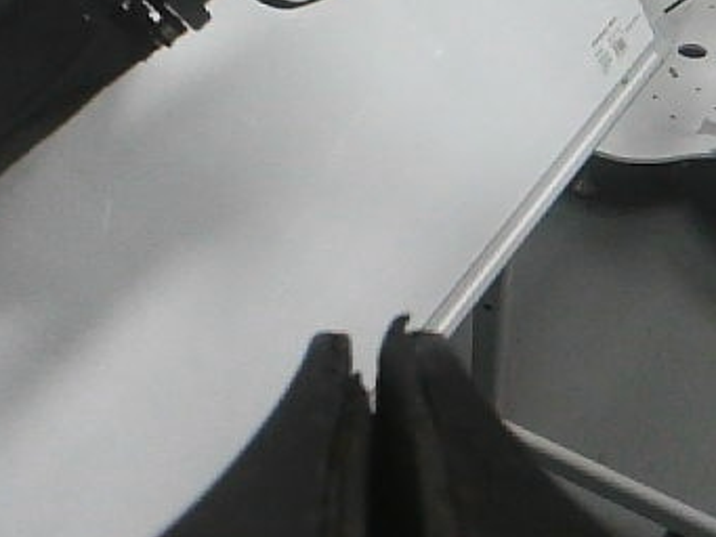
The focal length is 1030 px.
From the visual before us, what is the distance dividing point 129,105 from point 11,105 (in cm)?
11.0

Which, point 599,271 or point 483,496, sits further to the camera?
point 599,271

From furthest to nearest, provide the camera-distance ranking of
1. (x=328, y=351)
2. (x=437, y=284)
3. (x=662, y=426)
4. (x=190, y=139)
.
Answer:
(x=662, y=426) → (x=437, y=284) → (x=190, y=139) → (x=328, y=351)

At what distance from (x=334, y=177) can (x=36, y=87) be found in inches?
8.41

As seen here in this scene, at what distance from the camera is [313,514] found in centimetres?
8.0

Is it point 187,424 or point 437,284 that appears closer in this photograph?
point 187,424

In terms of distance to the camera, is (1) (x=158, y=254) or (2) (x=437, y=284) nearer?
(1) (x=158, y=254)

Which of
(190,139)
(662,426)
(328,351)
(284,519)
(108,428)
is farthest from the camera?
(662,426)

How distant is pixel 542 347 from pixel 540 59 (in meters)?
0.984

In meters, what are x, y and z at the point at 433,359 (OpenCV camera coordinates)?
(0.008, 0.009, 0.108)

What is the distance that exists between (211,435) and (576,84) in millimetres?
376

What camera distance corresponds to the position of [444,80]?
1.922 ft

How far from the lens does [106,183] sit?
0.430 metres

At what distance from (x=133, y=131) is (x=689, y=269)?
143.8cm

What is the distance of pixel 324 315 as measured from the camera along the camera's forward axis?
51.3 centimetres

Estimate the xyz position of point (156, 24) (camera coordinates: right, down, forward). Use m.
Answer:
(-0.066, -0.080, 0.331)

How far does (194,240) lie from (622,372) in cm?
120.1

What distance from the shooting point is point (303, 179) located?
505 millimetres

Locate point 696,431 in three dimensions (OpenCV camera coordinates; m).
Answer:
(0.475, 0.227, 1.467)

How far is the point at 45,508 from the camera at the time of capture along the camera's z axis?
408 mm

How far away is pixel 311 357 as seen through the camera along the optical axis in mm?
110

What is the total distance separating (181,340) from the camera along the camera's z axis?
1.489 feet

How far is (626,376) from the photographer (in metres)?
1.550
